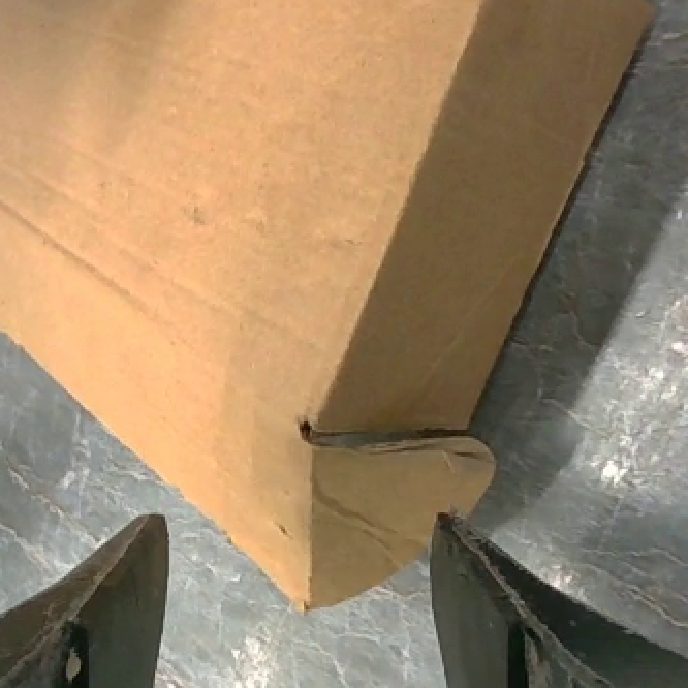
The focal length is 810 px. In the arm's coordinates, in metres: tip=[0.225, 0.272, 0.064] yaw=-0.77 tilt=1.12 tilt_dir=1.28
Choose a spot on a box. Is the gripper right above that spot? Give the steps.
Box: pixel (267, 176)
Where the gripper would land: (304, 535)
Gap right in the image ~ 0.005 m, after correcting for the viewing angle (in raw pixels, the point is left of the landing spot)
Gap up in the image ~ 0.063 m
Image right, in the arm's axes = (cos(yaw), sin(yaw)) = (cos(-0.77), sin(-0.77)) = (0.718, -0.696)
Image up, in the arm's axes = (-sin(yaw), cos(yaw)) = (0.696, 0.718)
Move = gap right * image right + gap up * image up = 0.005 * (0.718, -0.696) + 0.063 * (0.696, 0.718) = (0.047, 0.042) m
New position = tip + move = (0.225, 0.272) + (0.047, 0.042) = (0.272, 0.314) m
Distance to move = sqrt(0.047**2 + 0.042**2) = 0.063 m
Lined up (within 0.02 m)? 0.063 >= 0.02, so no
